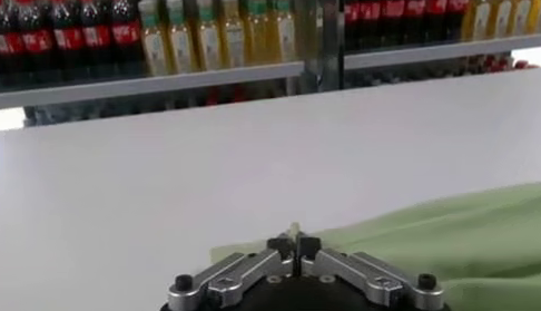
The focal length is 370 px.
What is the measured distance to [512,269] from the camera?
0.763ft

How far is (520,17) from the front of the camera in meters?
1.15

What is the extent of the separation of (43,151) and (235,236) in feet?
0.95

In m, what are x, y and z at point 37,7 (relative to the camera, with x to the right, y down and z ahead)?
(-0.579, -0.367, 0.901)

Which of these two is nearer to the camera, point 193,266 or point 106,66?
point 193,266

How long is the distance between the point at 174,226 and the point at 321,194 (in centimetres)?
12.6

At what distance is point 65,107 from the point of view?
3.935ft

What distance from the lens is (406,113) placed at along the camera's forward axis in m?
0.47

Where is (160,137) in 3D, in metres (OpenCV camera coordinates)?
(-0.132, -0.021, 0.442)

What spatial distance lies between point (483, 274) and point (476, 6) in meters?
1.14

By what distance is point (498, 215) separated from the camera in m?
0.27

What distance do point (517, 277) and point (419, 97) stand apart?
0.33 meters

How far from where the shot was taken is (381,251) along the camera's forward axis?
250 mm

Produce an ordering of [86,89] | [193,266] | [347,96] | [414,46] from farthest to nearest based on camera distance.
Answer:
[414,46] → [86,89] → [347,96] → [193,266]

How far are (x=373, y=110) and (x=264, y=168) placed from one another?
20.0cm

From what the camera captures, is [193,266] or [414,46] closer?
[193,266]

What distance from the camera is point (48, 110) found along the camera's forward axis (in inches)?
47.69

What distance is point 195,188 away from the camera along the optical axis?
0.34 m

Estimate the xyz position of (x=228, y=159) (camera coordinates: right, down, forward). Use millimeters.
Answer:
(-44, 5, 383)

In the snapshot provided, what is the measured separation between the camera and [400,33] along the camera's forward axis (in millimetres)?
1115

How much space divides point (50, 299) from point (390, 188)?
0.27 meters

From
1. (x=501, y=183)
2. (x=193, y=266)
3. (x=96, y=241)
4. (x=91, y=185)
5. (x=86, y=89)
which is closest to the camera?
(x=193, y=266)

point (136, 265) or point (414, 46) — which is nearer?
point (136, 265)
